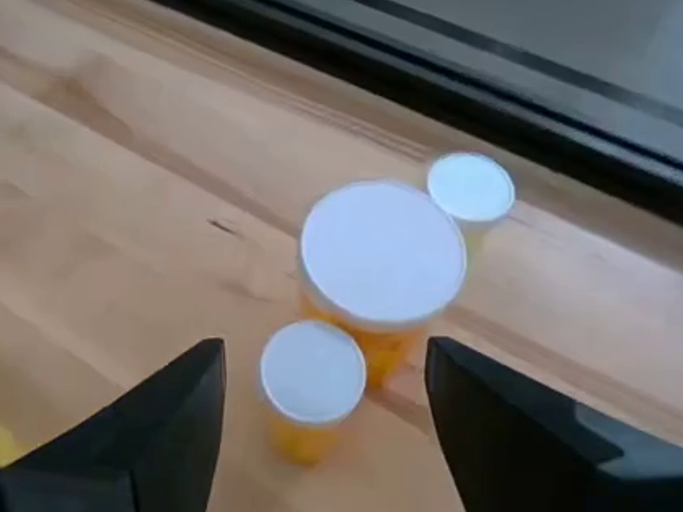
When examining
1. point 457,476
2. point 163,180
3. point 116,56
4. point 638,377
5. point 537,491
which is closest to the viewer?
point 537,491

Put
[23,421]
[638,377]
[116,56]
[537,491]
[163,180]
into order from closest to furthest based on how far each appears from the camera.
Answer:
[537,491]
[23,421]
[638,377]
[163,180]
[116,56]

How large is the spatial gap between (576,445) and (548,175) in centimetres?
20.9

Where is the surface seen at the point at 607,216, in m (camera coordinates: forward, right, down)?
(0.244, 0.114, -0.017)

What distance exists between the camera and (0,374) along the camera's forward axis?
179mm

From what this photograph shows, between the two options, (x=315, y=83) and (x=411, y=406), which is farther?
(x=315, y=83)

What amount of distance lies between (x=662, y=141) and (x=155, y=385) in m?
0.27

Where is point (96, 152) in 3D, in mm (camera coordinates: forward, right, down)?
(239, -115, -49)

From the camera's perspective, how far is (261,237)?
0.730 feet

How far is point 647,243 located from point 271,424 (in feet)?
0.57

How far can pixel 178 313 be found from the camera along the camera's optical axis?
19.9 cm

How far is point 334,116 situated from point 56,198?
0.446ft

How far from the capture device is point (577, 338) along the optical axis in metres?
0.21

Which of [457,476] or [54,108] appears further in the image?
[54,108]

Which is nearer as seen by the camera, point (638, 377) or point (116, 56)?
point (638, 377)

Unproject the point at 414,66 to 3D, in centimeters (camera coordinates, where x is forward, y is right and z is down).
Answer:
(27.2, 3.6, -9.4)

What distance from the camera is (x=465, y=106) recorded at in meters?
0.27

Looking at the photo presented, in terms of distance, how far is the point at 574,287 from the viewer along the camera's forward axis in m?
0.22

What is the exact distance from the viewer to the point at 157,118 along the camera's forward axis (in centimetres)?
25.4

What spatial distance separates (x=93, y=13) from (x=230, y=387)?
238mm

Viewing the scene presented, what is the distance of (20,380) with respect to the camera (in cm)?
17.9

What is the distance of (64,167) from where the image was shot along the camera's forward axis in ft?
0.76

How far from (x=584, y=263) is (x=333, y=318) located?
13.5 centimetres
